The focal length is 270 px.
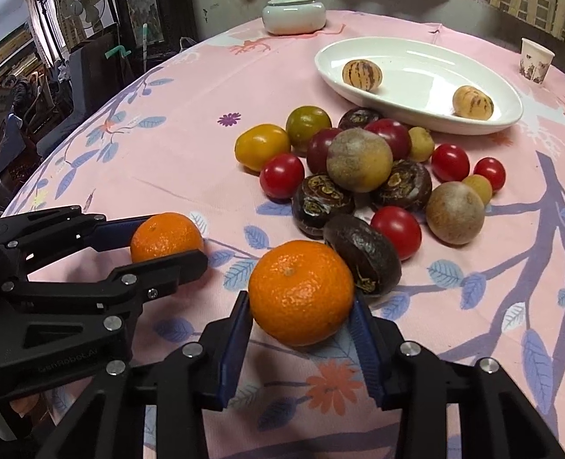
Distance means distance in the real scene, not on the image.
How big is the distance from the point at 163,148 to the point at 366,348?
26.3cm

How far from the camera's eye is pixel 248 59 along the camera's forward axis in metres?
0.377

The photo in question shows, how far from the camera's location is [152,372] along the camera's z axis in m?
0.070

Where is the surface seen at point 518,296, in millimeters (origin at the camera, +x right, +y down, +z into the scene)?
(147, 43, 120)

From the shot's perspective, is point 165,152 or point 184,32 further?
point 184,32

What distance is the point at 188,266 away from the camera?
0.444 feet

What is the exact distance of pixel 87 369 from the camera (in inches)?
2.63

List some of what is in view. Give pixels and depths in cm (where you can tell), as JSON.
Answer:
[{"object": "white oval dish", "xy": [417, 72], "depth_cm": 29.3}, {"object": "white lidded jar", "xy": [294, 14], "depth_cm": 42.3}, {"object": "yellow fruit", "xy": [262, 146], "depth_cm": 19.0}, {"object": "paper cup", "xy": [536, 61]}]

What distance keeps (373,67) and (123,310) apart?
28.4 cm

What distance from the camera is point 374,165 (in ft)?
0.479

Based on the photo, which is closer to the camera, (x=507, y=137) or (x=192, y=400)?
(x=192, y=400)

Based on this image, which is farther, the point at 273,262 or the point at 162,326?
the point at 162,326

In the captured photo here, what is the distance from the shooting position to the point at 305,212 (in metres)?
0.160

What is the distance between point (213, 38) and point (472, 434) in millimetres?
676

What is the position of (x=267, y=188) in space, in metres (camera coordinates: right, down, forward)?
(-0.010, -0.028, 0.183)

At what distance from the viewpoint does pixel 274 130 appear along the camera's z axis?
194 millimetres

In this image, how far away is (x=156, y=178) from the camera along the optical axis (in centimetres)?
22.8

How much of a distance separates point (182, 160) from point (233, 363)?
208 millimetres
